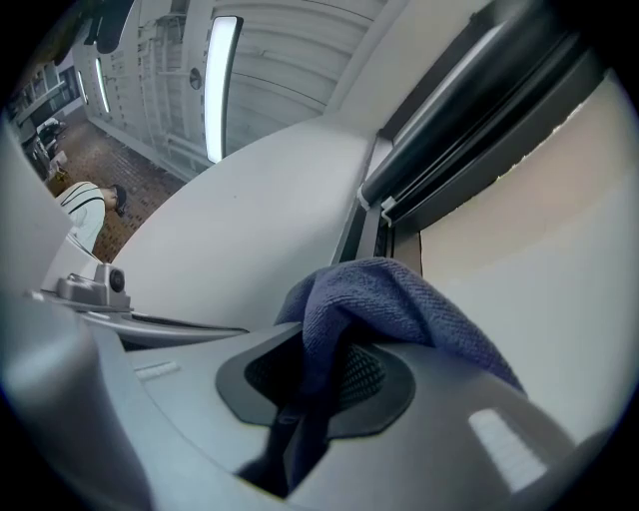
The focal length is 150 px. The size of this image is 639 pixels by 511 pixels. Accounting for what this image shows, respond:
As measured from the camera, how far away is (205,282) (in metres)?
0.154

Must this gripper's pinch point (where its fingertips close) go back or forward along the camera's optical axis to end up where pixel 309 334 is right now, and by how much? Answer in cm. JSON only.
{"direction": "back", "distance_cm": 2.6}

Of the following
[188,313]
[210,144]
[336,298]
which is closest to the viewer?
[336,298]

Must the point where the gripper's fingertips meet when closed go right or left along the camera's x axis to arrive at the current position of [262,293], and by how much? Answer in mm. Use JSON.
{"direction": "left", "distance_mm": 64}

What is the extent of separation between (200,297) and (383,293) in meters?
0.189

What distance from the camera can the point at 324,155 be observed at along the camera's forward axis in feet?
1.262

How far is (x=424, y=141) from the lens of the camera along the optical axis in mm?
127

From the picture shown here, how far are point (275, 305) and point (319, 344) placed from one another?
0.113 meters

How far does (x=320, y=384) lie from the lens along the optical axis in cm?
8.5

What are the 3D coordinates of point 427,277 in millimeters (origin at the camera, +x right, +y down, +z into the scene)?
(134, 31, 162)

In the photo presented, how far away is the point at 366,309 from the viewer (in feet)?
0.254

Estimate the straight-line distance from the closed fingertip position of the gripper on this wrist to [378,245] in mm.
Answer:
112

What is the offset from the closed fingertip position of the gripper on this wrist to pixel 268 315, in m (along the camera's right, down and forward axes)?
(-0.055, 0.023, 0.063)

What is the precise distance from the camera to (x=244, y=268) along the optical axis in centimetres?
18.1

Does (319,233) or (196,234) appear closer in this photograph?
(196,234)

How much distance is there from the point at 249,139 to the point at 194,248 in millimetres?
1733

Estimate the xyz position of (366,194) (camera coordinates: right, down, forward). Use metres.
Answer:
(0.071, -0.089, 0.212)

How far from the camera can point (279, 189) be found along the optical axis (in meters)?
0.261

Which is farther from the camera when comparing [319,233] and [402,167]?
[319,233]

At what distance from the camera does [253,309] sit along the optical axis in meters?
0.166

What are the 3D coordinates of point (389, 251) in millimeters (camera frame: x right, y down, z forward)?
(81, -3, 164)

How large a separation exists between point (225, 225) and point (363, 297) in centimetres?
20.6

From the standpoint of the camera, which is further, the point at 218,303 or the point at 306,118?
the point at 306,118

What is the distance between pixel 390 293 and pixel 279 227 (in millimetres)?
192

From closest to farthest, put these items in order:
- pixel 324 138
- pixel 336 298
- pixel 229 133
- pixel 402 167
pixel 336 298 → pixel 402 167 → pixel 324 138 → pixel 229 133

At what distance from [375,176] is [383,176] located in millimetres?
15

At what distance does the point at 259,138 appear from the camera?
1252 millimetres
